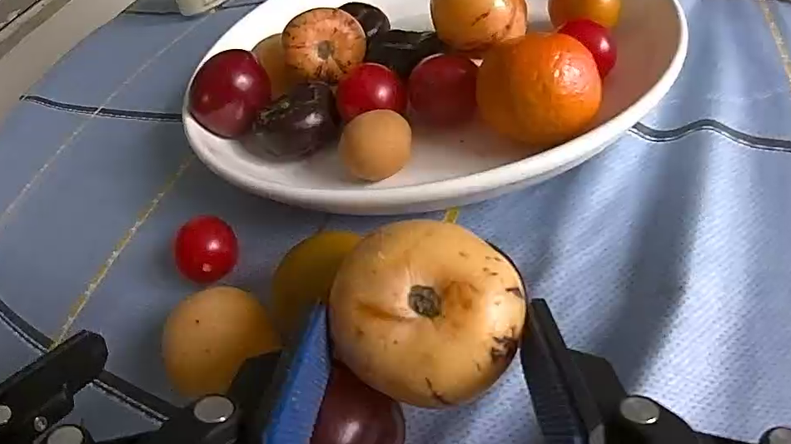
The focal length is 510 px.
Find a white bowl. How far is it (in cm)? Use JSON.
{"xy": [443, 162], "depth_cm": 20.8}
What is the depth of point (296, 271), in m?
0.150
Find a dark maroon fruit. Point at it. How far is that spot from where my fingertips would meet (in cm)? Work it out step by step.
Where the fingertips would meet: at (428, 327), depth ≈ 12.9 cm
Dark maroon fruit: at (300, 121), depth ≈ 21.3 cm
Forward = object depth − fingertip depth = 21.3 − 12.9 = 8.4 cm
Right of the fingertips ≈ -5.4 cm
Down from the fingertips ≈ -6.4 cm
Total distance = √(forward² + right² + down²) = √(8.4² + (-5.4)² + (-6.4)²) = 11.9 cm
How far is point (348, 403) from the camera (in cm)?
11.0
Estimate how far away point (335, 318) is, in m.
0.108
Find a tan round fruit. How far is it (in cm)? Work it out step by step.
Location: (425, 301)
Edges: (347, 258), (506, 368)
Apparent size = √((506 − 347)² + (368 − 258)²) = 193 px
Actual size ≈ 4.3 cm
Depth = focal length × actual size / apparent size = 510 × 4.3 / 193 = 11.4 cm
